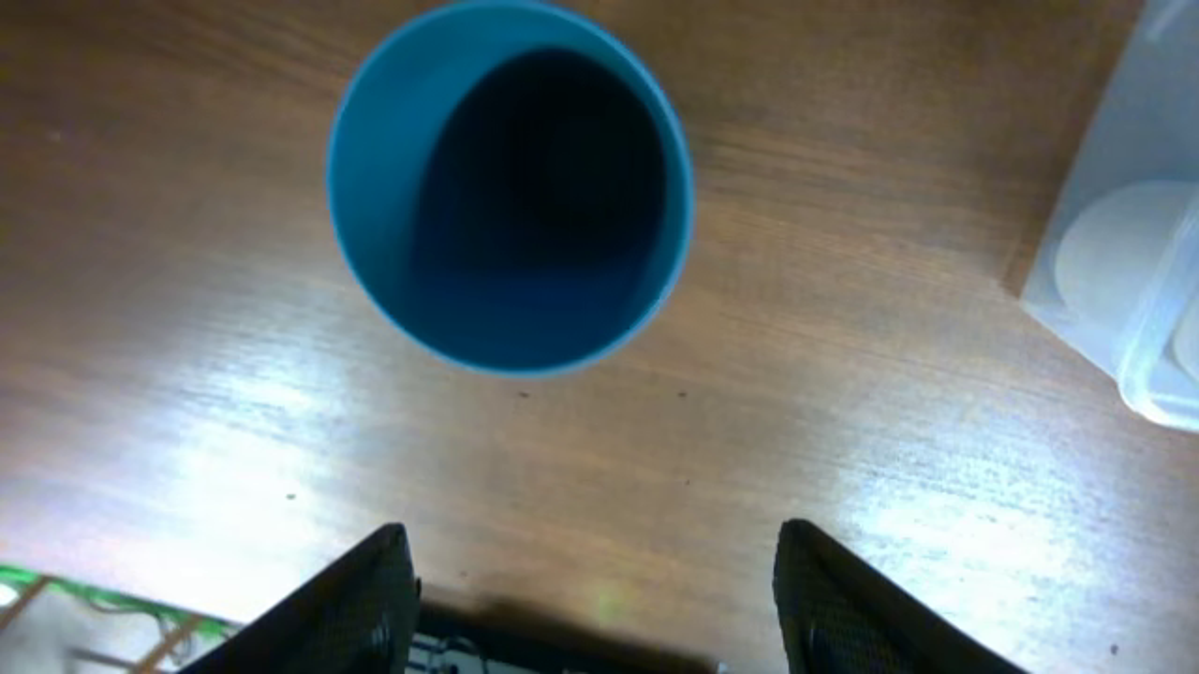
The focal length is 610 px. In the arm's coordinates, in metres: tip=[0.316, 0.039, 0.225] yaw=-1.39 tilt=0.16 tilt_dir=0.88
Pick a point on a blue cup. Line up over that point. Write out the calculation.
Blue cup: at (514, 193)
Going straight down, the gripper lands at: (647, 255)
Error right in the image ~ -0.065 m
Error up in the image ~ 0.032 m
Image right, in the arm's axes = (cos(yaw), sin(yaw)) = (cos(-1.39), sin(-1.39)) = (0.180, -0.984)
Image up, in the arm's axes = (-sin(yaw), cos(yaw)) = (0.984, 0.180)
Move = error right * image right + error up * image up = -0.065 * (0.180, -0.984) + 0.032 * (0.984, 0.180) = (0.020, 0.070) m
New position = tip + move = (0.316, 0.039) + (0.020, 0.070) = (0.336, 0.109) m
Distance to move = sqrt(0.020**2 + 0.070**2) = 0.073 m
Already lined up (within 0.02 m)? 0.073 >= 0.02, so no
